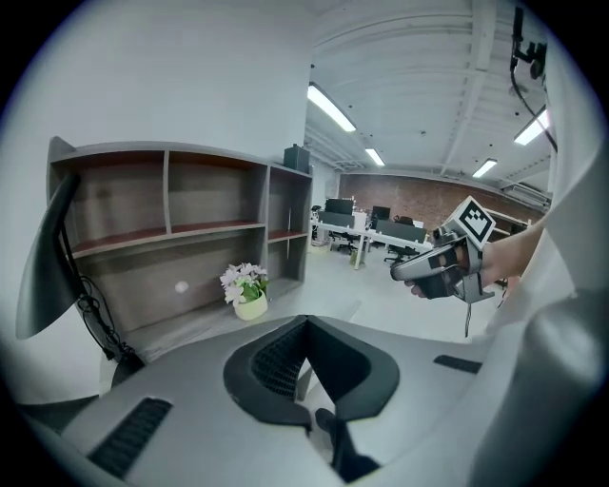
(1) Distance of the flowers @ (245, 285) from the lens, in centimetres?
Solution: 45.8 centimetres
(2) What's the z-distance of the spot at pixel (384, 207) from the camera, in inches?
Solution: 166.1 inches
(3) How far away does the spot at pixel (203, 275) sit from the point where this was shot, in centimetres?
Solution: 48.9 centimetres
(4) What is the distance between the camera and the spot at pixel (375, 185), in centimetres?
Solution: 454.3 centimetres
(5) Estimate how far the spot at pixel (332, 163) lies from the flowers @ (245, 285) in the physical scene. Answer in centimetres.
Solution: 494.6 centimetres
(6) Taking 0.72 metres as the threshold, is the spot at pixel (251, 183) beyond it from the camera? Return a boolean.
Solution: False
